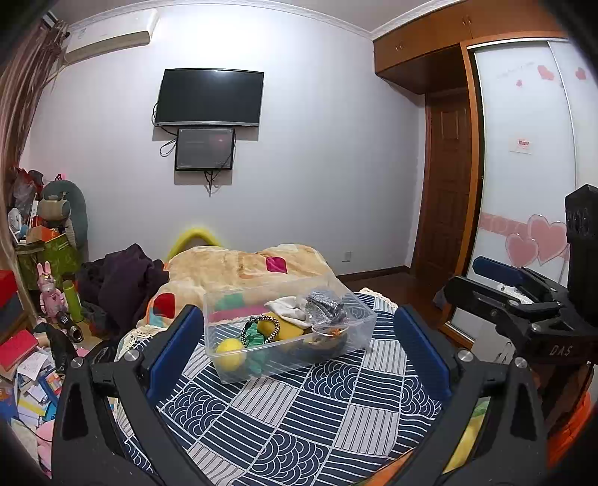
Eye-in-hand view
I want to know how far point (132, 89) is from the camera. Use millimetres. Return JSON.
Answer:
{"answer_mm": 1026}
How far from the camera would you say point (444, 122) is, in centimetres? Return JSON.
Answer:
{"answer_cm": 174.1}
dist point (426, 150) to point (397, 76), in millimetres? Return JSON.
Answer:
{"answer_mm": 835}
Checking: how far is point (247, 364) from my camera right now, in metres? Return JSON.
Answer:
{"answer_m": 0.275}
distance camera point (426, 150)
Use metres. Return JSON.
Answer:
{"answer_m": 2.030}
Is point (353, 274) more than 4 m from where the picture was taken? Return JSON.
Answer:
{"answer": false}
